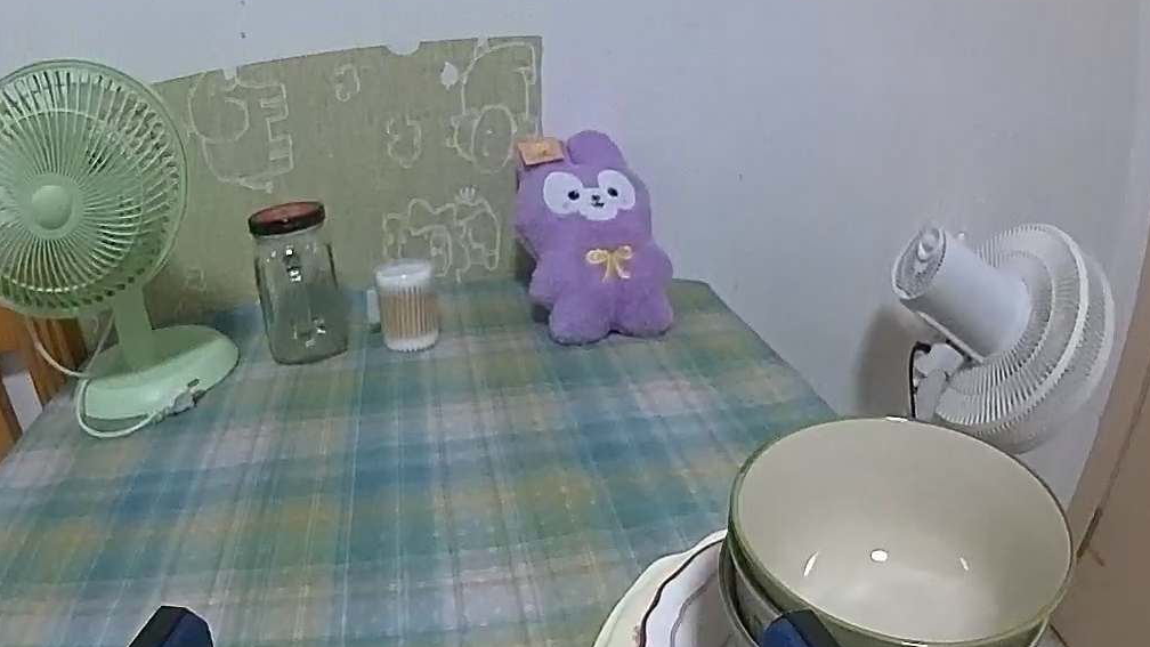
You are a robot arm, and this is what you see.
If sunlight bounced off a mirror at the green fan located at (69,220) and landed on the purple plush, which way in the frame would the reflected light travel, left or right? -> Right
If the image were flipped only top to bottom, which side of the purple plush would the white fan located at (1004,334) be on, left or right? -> Right
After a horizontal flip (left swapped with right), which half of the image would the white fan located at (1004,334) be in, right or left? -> Left
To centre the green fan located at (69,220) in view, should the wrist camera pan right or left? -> Left
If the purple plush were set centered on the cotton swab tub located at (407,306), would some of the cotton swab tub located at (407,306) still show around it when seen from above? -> No
